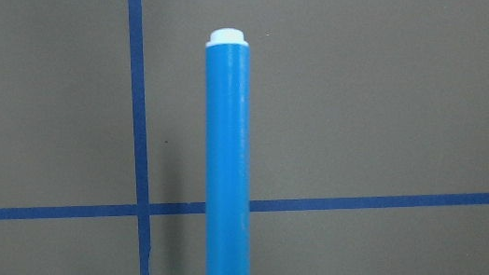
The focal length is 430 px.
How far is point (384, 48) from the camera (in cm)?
33.7
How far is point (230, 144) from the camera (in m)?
0.14
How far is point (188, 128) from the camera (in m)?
0.35
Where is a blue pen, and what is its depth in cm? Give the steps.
Position in the image: (229, 52)
Edge pixels: (206, 185), (248, 185)
Apparent size = 248 − 206 = 42 px
True size ≈ 1.3 cm
Distance from the camera = focal length × true size ÷ apparent size = 430 × 1.3 ÷ 42 = 13.3 cm
